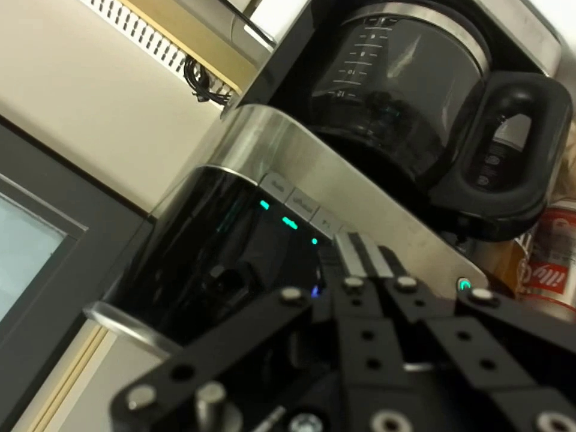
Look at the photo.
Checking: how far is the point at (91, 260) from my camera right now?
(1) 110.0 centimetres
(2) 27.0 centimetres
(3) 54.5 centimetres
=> (3)
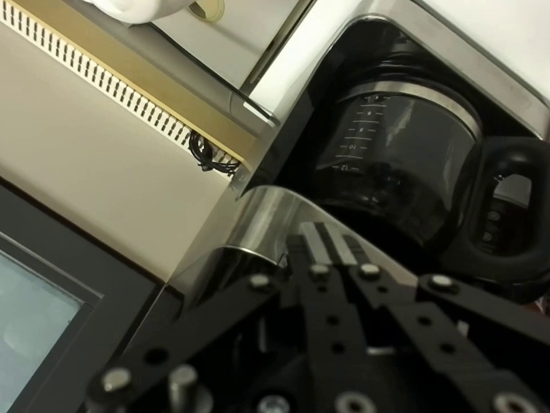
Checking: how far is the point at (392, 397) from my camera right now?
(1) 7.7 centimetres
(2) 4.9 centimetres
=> (1)
